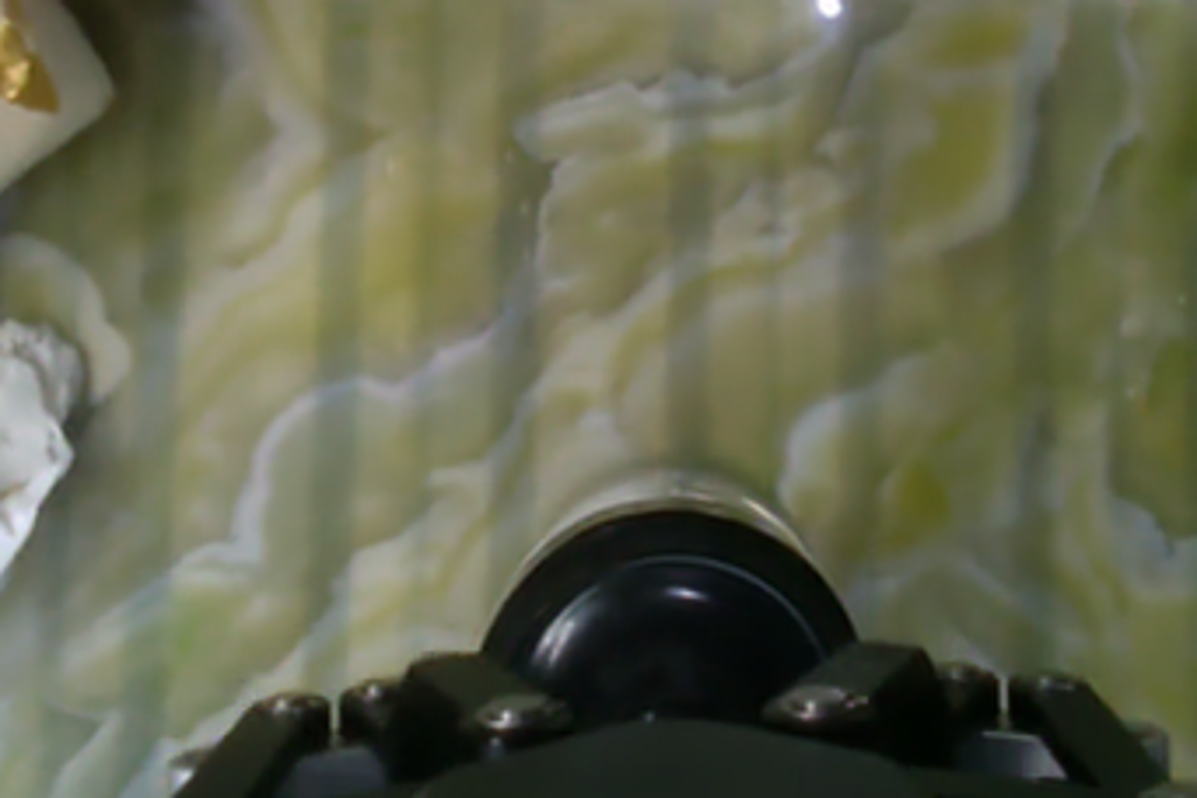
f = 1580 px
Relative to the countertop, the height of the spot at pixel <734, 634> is 13.2 cm.
